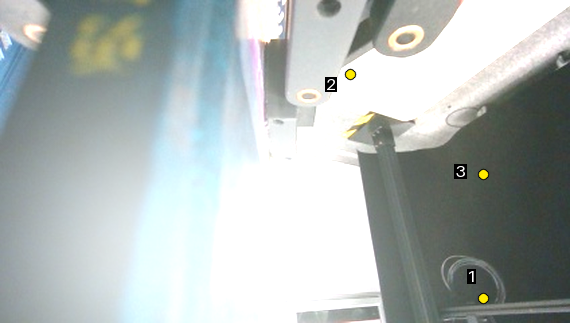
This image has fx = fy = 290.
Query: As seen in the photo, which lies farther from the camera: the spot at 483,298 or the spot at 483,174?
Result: The spot at 483,174.
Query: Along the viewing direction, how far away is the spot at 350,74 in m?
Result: 0.58 m.
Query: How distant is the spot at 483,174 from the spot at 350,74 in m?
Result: 1.29 m.
